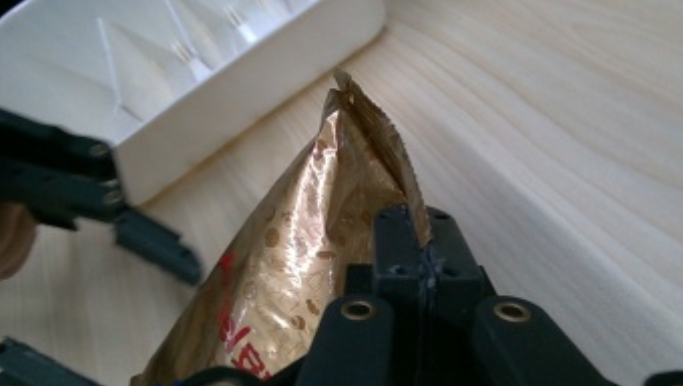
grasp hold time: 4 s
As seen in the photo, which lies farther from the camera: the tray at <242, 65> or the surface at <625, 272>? The tray at <242, 65>
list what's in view A shiny packet, a white divided tray, black gripper parts, a bit of a person's skin at the left edge and a pale wood-grain surface.
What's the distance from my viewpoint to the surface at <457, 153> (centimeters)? Around 21.5 cm
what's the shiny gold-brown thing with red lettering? a foil packet
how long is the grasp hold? The grasp hold time is 4 s.
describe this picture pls A black gripper is pinching the edge of a shiny packet over a light wood-grain surface, with a white compartment tray behind it.
